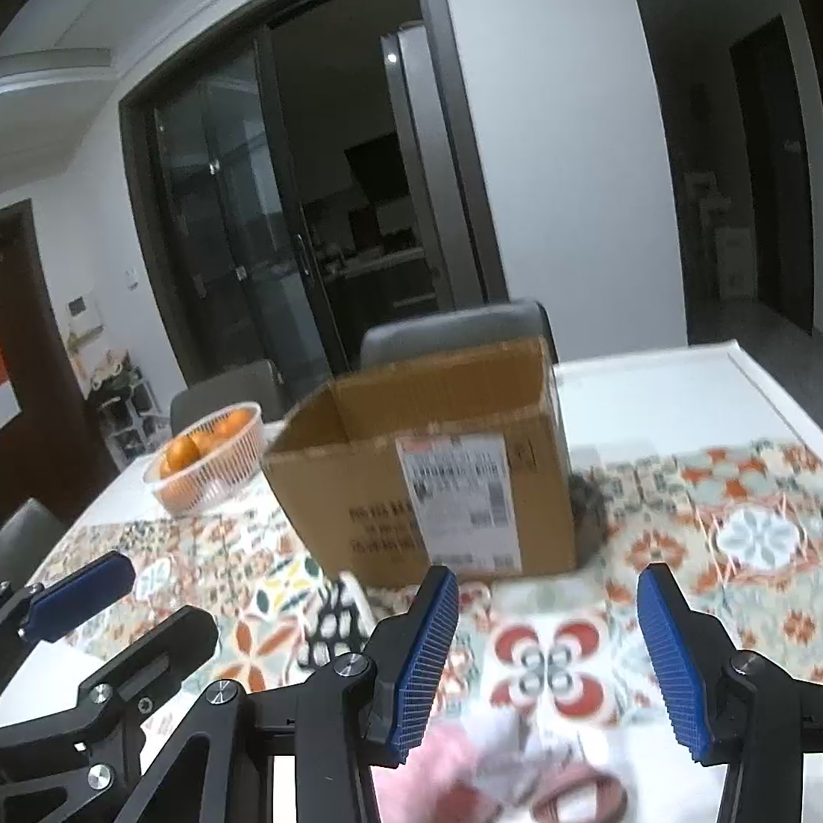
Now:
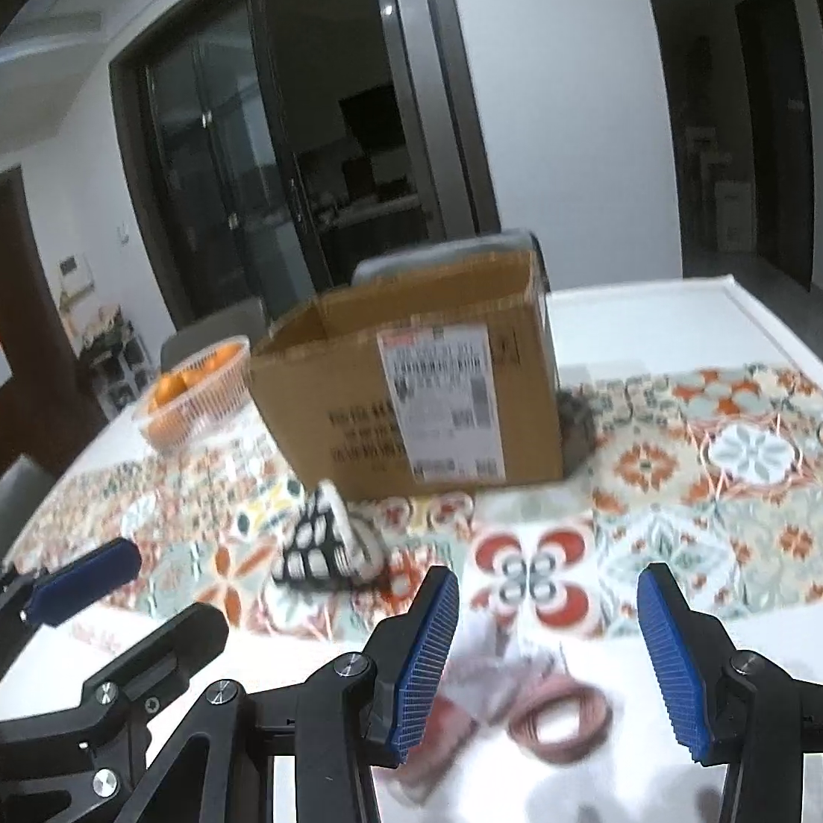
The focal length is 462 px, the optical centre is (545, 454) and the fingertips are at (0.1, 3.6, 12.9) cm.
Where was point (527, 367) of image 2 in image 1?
[542, 470]
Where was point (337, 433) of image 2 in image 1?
[357, 527]
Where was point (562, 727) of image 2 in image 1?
[581, 809]
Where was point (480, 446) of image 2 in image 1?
[497, 542]
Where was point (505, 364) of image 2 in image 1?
[521, 469]
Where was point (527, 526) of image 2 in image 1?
[543, 617]
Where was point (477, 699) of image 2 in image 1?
[503, 788]
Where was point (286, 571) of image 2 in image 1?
[312, 659]
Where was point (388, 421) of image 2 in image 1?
[407, 519]
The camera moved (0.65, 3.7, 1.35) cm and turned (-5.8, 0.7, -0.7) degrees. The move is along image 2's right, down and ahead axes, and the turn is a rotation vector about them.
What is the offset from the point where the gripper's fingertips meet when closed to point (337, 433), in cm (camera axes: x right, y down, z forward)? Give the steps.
Match in image 1: (357, 527)
Lens distortion: too large to triangulate
Depth by eye ~ 32.4 cm
Right of the camera ~ -15.8 cm
Down from the camera ~ -1.6 cm
From the fingertips = (right, down, depth) - fingertips = (-15.8, -1.6, 32.4) - (0.1, 3.6, 12.9) = (-15.9, -5.2, 19.5) cm
Is that point where the fingertips would close? no
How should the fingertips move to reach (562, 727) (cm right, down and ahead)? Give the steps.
Match in image 1: (581, 809)
Lens distortion: too large to triangulate
Depth by eye ~ 20.9 cm
Right of the camera ~ 0.8 cm
Down from the camera ~ 14.2 cm
From the fingertips = (right, down, depth) - fingertips = (0.8, 14.2, 20.9) - (0.1, 3.6, 12.9) = (0.7, 10.6, 8.0) cm
Is that point where the fingertips would close? no
